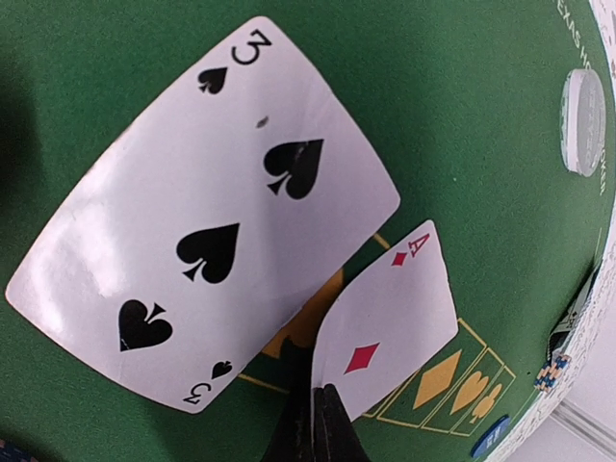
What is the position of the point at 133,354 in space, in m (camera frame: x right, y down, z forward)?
(-0.043, 0.031, 0.069)

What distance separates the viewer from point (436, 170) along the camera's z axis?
94mm

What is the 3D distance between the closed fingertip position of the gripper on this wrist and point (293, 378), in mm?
9

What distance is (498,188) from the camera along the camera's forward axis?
11.1cm

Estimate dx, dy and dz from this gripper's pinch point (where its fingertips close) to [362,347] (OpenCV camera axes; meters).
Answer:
(0.016, -0.014, 0.007)

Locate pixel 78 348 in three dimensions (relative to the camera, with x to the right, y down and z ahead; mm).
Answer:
(-56, 29, 62)

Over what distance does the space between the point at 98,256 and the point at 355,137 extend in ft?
0.21

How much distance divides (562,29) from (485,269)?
0.426ft

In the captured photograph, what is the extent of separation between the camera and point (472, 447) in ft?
0.68

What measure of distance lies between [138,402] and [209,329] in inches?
1.28

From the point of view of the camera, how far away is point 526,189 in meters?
0.12

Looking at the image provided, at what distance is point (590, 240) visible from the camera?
0.19m

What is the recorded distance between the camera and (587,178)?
15.7 cm

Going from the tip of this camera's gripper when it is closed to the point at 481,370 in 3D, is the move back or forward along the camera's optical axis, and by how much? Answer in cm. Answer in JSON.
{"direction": "forward", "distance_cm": 5.9}

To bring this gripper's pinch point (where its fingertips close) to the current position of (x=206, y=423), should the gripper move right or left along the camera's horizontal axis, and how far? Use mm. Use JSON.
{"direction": "left", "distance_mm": 33}

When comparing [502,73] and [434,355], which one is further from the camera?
[434,355]

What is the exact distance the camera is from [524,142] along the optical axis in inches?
4.40

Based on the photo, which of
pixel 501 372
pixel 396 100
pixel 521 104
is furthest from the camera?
pixel 501 372

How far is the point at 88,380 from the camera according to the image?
0.07 meters

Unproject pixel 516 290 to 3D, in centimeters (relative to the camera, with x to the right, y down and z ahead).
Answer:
(10.4, 3.1, 14.2)

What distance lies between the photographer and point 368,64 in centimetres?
7.4

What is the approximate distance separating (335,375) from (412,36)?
0.345 ft

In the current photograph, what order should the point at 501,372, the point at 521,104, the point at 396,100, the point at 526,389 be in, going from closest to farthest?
the point at 396,100 < the point at 521,104 < the point at 501,372 < the point at 526,389

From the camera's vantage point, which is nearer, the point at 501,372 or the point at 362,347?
the point at 362,347

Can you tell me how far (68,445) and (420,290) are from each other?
0.415 feet

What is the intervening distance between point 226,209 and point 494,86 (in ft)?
0.32

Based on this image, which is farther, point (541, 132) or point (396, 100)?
point (541, 132)
